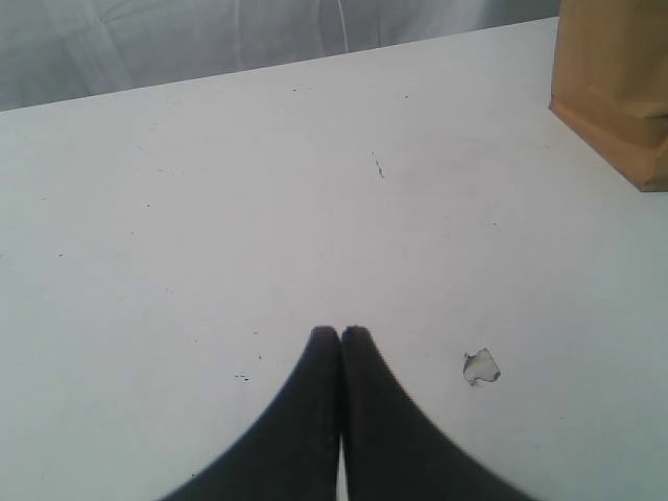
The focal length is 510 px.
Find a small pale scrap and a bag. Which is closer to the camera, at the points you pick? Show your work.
Small pale scrap: pixel (481, 365), depth ≈ 29.4 cm
Bag: pixel (611, 52), depth ≈ 36.5 cm
Comparison: 29.4 < 36.5
Closer: small pale scrap
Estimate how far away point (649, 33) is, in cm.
33.4
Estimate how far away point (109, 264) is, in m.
0.397
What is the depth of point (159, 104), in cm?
60.1
